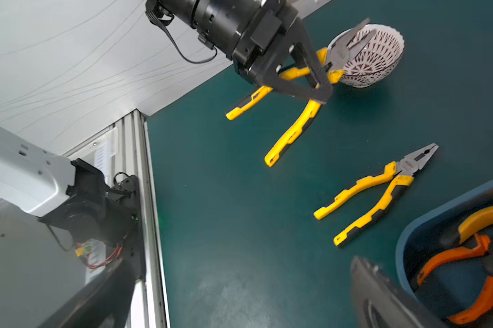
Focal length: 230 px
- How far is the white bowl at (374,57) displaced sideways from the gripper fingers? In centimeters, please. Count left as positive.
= -22.9
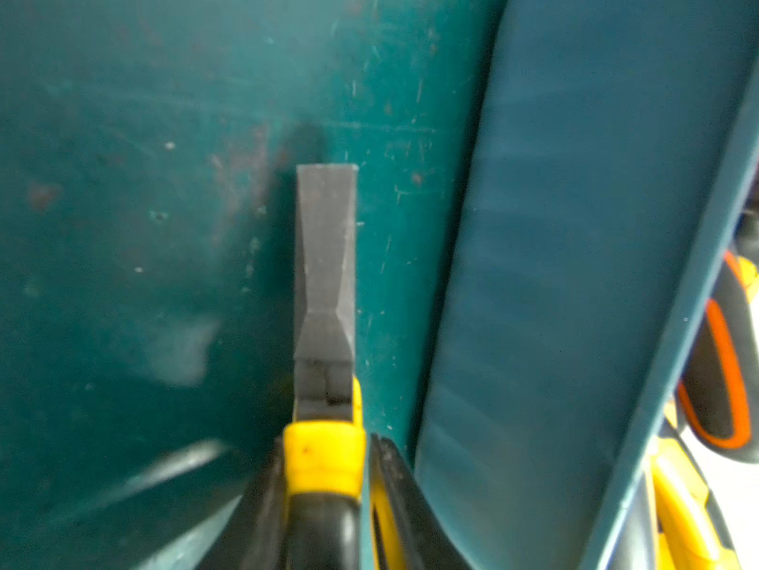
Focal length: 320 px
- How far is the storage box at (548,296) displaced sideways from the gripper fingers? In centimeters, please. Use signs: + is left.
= -5.8
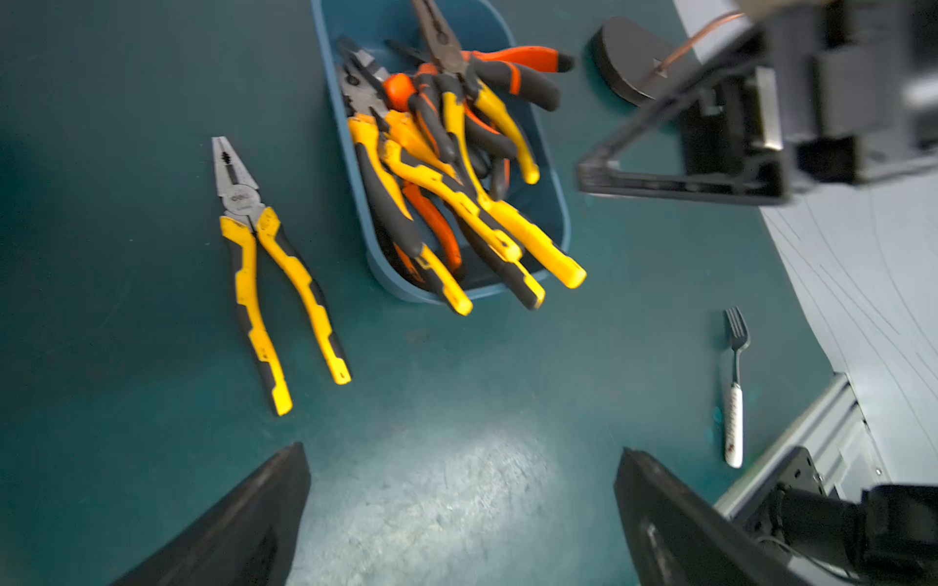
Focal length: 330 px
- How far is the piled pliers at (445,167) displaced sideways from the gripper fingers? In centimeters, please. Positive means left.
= +1.2
